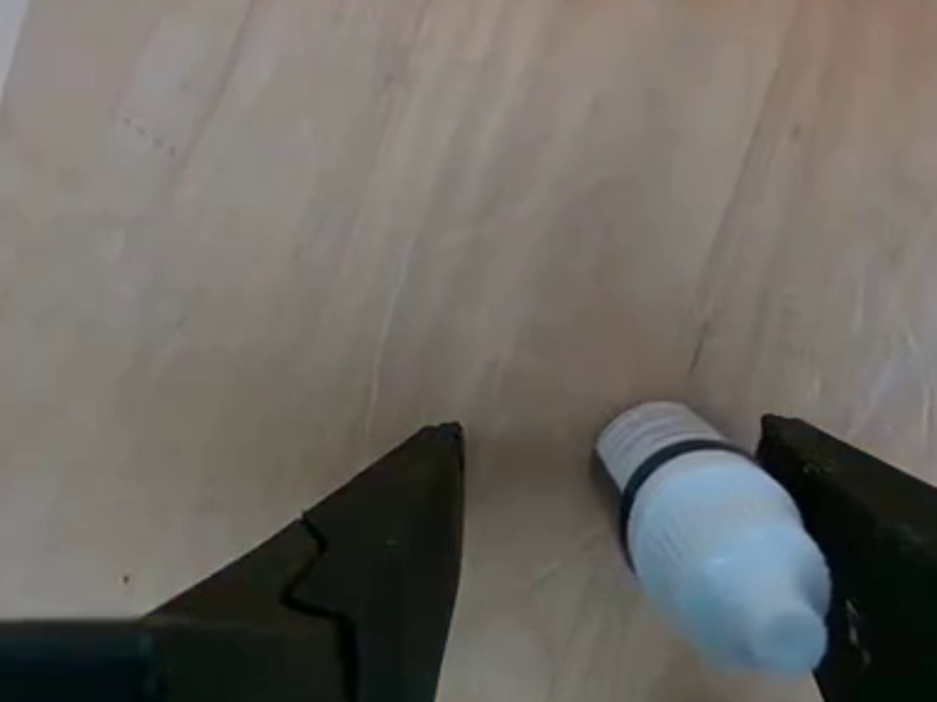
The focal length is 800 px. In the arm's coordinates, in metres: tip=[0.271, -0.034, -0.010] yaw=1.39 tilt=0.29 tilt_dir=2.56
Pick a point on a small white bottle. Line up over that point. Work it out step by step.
Small white bottle: pixel (708, 539)
Spot straight below the gripper: (603, 439)
Error right in the picture ≈ 0.003 m
Error up in the picture ≈ -0.001 m
Picture right, in the arm's axes = (cos(yaw), sin(yaw)) = (cos(1.39), sin(1.39)) = (0.180, 0.984)
Picture up, in the arm's axes = (-sin(yaw), cos(yaw)) = (-0.984, 0.180)
Move = error right × picture right + error up × picture up = 0.003 × (0.180, 0.984) + (-0.001) × (-0.984, 0.180) = (0.002, 0.003) m
Target = tip + move = (0.271, -0.034) + (0.002, 0.003) = (0.273, -0.031) m
Distance to move = √(0.002² + 0.003²) = 0.004 m
Lined up before the move (within 0.02 m)? 0.004 < 0.02, so yes
